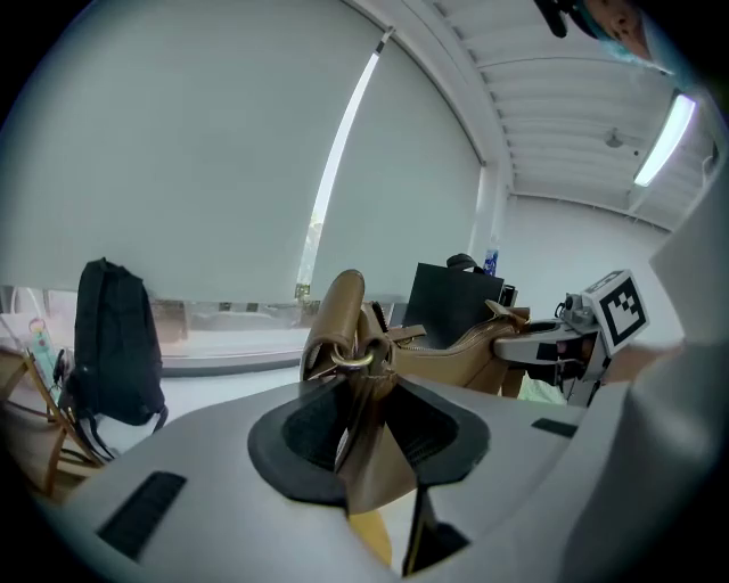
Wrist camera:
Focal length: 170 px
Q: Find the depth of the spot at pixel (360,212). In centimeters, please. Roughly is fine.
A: 76
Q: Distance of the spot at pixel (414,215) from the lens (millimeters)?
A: 1002
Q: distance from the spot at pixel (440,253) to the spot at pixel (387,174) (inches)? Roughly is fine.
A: 32
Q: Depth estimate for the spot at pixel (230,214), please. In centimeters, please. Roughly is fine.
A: 45
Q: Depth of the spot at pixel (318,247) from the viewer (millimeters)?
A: 678
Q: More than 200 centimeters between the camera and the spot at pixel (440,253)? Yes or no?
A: no
